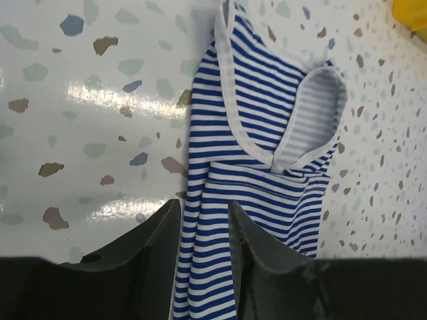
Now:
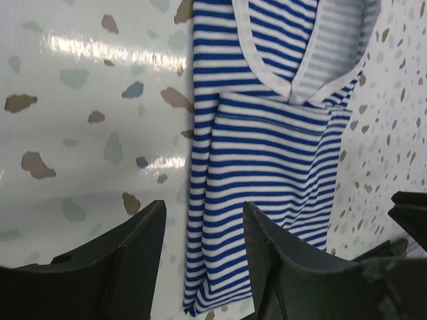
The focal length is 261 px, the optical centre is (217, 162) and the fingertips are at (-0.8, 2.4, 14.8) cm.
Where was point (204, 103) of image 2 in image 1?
[197, 170]
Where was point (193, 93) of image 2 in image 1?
[188, 161]
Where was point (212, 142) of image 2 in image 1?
[202, 203]
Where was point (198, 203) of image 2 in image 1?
[187, 256]
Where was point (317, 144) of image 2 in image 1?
[296, 207]
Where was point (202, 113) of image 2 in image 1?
[194, 178]
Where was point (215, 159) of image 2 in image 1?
[203, 217]
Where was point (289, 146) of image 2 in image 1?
[270, 208]
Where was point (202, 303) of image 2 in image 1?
out of view
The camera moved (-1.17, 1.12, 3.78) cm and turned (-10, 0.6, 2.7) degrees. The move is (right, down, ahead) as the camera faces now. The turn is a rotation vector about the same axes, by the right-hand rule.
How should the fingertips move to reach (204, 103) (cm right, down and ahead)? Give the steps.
Match in image 1: (197, 170)
Lens distortion: small
With the camera's turn undone = (197, 170) rotated by (10, -0.6, -2.7) degrees = (193, 125)
Disparity in y = 125 − 103 = 22 px
Pixels from centre = 125 − 162 = -37 px
Depth = (focal length × move down − pixels from centre × move ahead) / disparity = (261 × 1.12 − (-37) × 3.78) / 22 = (292.32 − (-139.86)) / 22 = 432.18 / 22 = 19.6 cm
Right of the camera = (x − centre x) × depth / focal length = (204 − 217) × 19.6 / 261 = -1.0 cm
Down from the camera = (y − centre y) × depth / focal length = (103 − 162) × 19.6 / 261 = -4.4 cm
From the fingertips = (right, down, depth) − fingertips = (-1.0, -4.4, 19.6) − (-0.8, 2.4, 14.8) = (-0.2, -6.8, 4.8) cm
Is that point where the fingertips would close? no
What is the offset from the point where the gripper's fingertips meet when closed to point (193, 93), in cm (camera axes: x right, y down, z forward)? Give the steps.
Match in image 1: (188, 161)
Lens distortion: small
With the camera's turn undone = (188, 161) rotated by (10, -0.6, -2.7) degrees = (184, 116)
Disparity in y = 116 − 93 = 23 px
Pixels from centre = 116 − 162 = -46 px
Depth = (focal length × move down − pixels from centre × move ahead) / disparity = (261 × 1.12 − (-46) × 3.78) / 23 = (292.32 − (-173.88)) / 23 = 466.2 / 23 = 20.3 cm
Right of the camera = (x − centre x) × depth / focal length = (193 − 217) × 20.3 / 261 = -1.9 cm
Down from the camera = (y − centre y) × depth / focal length = (93 − 162) × 20.3 / 261 = -5.4 cm
From the fingertips = (right, down, depth) − fingertips = (-1.9, -5.4, 20.3) − (-0.8, 2.4, 14.8) = (-1.1, -7.8, 5.5) cm
Is that point where the fingertips would close? no
